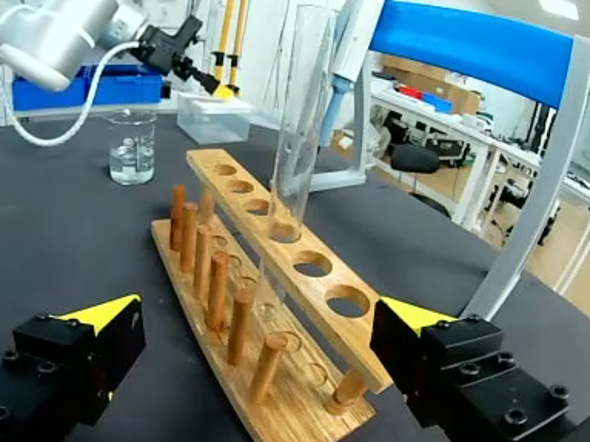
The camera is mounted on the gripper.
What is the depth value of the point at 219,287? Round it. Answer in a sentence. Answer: The depth of the point at 219,287 is 7 inches.
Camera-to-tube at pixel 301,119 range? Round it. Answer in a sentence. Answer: The distance from the camera to the tube at pixel 301,119 is 6 inches.
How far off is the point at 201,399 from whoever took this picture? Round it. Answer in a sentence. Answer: The distance between the lens and the point at 201,399 is 7 inches.
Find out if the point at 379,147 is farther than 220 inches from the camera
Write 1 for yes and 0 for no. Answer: 0
